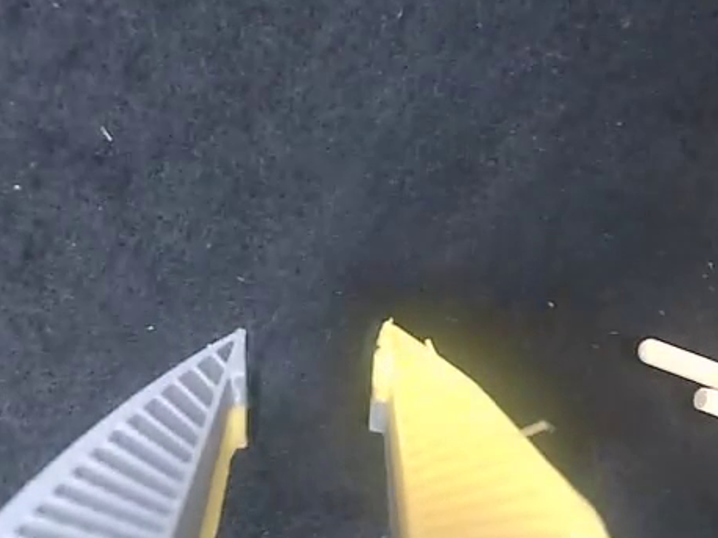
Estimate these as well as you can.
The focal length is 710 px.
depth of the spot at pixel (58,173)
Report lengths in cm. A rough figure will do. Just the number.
15
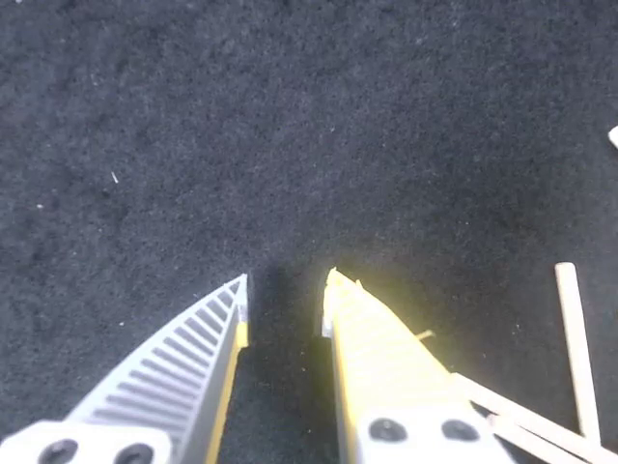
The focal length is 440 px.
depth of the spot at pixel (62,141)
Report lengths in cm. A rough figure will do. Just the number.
13
